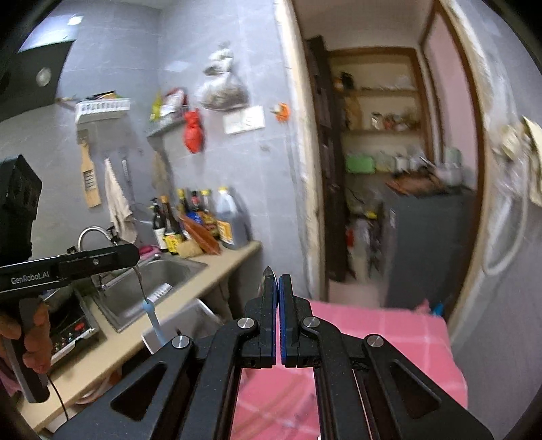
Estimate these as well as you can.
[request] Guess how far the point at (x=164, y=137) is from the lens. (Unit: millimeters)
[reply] It's 945 mm away.
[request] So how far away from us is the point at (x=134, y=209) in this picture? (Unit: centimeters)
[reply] Depth: 85.2 cm.
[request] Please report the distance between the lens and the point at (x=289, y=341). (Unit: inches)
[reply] Somewhere near 2.8 in.
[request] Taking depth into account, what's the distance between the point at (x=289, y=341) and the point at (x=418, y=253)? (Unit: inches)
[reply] Around 45.1 in, point to point.
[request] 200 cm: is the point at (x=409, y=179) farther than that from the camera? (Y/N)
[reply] N
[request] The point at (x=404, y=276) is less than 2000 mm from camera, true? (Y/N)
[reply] Y
